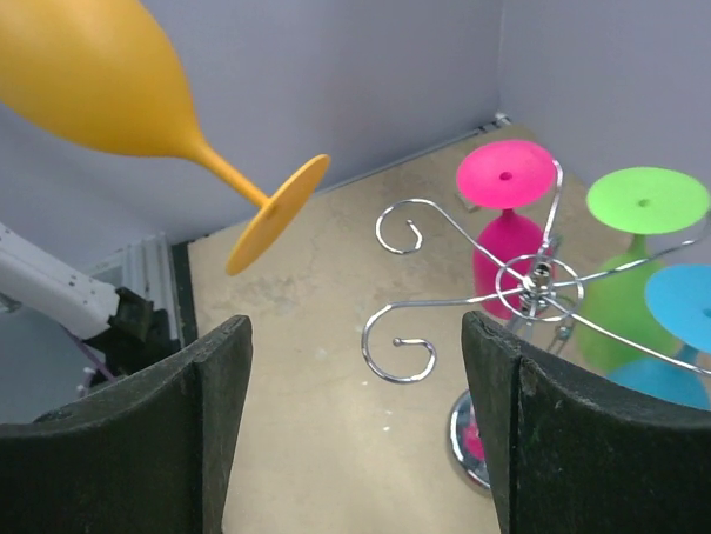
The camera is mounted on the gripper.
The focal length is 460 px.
Q1. Which is farther out, the spot at pixel column 179, row 68 or the spot at pixel column 336, row 316?
A1. The spot at pixel column 336, row 316

Q2. Distance from camera to the spot at pixel column 304, row 109: does it exceed 200 cm?
A2. Nope

Q3. Work out how far the spot at pixel column 51, row 114 is from the camera's viewpoint.
A3. 20.3 cm

